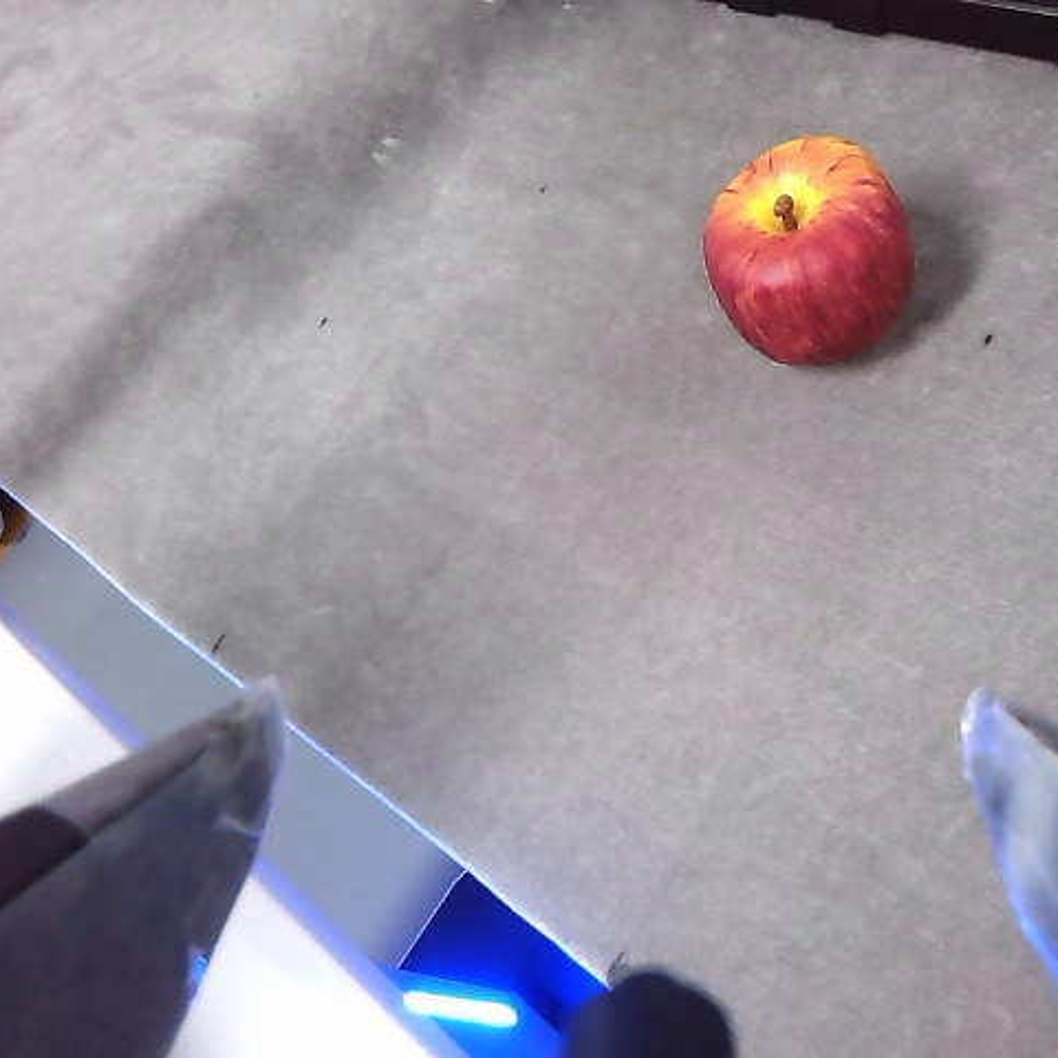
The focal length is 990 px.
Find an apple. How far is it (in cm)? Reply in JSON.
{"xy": [807, 247], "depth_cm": 31.9}
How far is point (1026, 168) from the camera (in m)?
0.377
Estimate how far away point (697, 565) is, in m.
0.362
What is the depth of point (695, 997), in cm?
16.7
